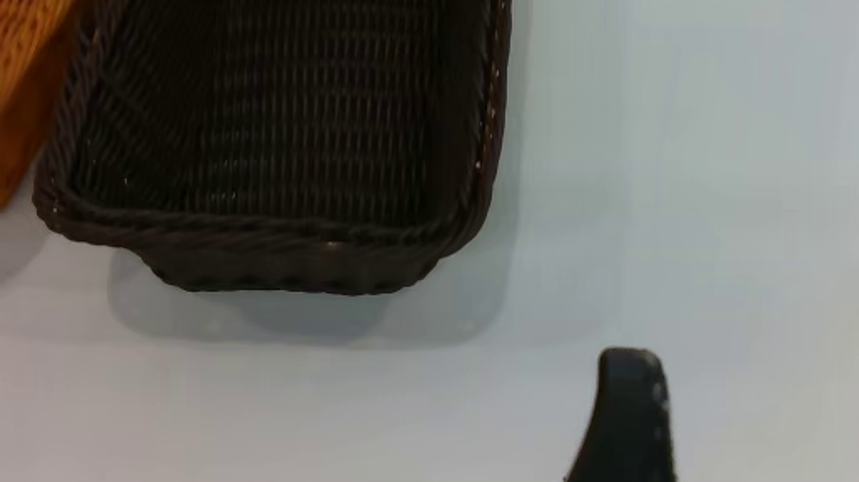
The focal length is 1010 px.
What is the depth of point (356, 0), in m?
0.636
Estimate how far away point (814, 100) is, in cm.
59.7
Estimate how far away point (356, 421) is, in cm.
48.6
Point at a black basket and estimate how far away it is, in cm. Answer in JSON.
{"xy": [284, 49], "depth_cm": 61.2}
